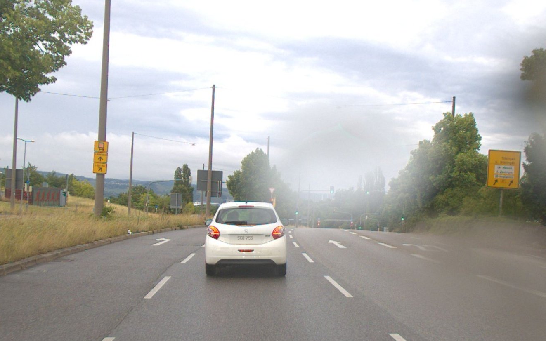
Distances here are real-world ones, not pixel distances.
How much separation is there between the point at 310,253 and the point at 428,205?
36.8m

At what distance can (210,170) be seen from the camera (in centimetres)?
6027

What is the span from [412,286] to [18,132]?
57.7 m

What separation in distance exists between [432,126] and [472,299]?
154 ft

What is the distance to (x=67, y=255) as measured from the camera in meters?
17.9

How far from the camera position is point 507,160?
3662 cm

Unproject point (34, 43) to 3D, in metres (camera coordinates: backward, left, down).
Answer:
(-18.28, 6.53, -3.31)

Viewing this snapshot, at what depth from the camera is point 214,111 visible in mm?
60537

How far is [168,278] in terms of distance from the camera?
13.0 metres

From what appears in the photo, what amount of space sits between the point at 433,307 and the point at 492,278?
4.39 m

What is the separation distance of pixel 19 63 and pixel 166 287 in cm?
827

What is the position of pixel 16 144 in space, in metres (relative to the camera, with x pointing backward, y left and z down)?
(-62.83, 24.22, -2.31)

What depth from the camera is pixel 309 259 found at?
17.8 metres

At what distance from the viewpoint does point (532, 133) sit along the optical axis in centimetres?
3456

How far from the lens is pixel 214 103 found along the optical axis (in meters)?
60.7

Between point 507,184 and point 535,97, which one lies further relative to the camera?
point 507,184

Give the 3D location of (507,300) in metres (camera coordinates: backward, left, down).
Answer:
(-10.50, -3.71, 1.97)

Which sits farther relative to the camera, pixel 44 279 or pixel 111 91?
pixel 111 91

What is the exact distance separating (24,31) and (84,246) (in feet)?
20.5

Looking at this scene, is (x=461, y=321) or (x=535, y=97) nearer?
(x=461, y=321)

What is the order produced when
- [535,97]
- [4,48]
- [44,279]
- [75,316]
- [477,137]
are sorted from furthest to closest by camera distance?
1. [477,137]
2. [535,97]
3. [4,48]
4. [44,279]
5. [75,316]

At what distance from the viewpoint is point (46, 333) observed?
7.53 meters

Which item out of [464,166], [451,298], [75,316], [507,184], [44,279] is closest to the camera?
[75,316]
